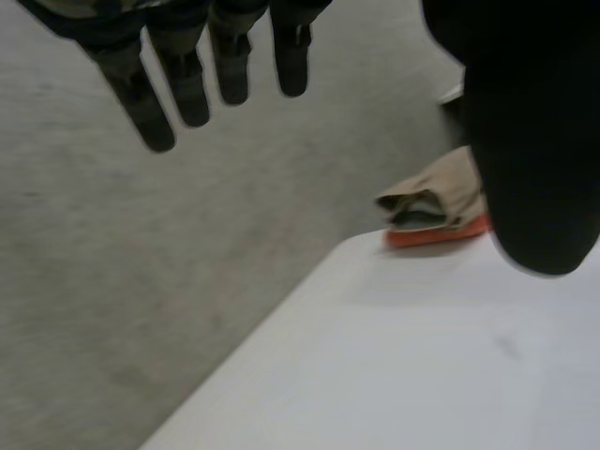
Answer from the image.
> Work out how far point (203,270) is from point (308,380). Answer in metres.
about 0.32 metres
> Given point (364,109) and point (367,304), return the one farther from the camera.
point (364,109)
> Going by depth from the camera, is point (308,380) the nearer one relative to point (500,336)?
no
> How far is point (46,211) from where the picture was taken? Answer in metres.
about 0.57 metres
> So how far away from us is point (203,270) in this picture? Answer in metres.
about 0.73 metres
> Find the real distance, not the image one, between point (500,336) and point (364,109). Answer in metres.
about 0.97 metres
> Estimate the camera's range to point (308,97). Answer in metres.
about 1.04 metres
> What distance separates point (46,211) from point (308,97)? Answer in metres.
about 0.72 metres
